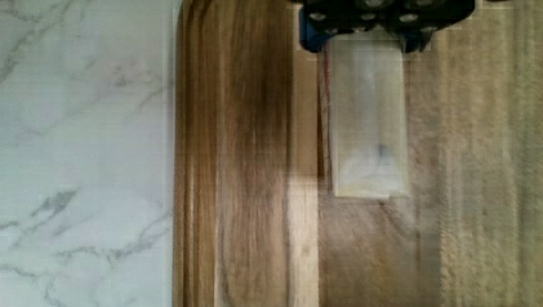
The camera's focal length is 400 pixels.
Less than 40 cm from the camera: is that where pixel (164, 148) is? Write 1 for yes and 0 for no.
1

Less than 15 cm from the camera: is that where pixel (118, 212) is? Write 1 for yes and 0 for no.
0

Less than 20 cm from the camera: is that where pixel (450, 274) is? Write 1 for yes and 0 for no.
0

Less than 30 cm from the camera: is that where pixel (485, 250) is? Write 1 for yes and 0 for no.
1

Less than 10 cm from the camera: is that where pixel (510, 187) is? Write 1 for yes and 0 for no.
0

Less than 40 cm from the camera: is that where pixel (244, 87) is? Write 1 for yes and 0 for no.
1

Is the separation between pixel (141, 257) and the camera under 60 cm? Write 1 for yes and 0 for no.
1

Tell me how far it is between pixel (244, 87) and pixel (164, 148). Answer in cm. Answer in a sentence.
As the crow flies, pixel (244, 87) to pixel (164, 148) is 6.9 cm.

